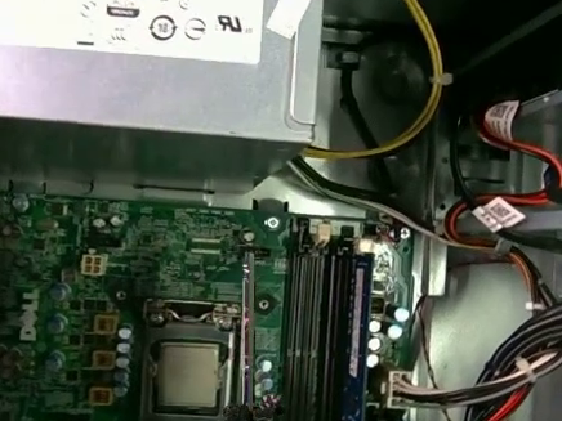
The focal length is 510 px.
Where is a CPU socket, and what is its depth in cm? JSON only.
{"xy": [188, 355], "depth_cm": 26.3}
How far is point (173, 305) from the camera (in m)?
0.27
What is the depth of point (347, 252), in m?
0.26
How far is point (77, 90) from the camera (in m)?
0.13
